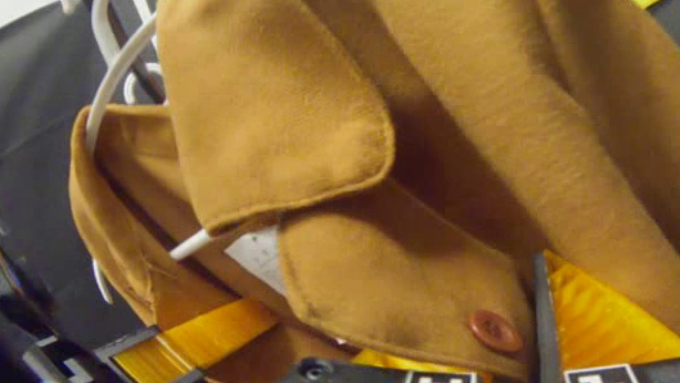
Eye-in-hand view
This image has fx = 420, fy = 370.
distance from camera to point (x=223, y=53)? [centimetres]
11.0

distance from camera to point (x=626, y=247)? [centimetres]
9.8

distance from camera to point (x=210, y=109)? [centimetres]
11.5

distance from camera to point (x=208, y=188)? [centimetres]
11.5

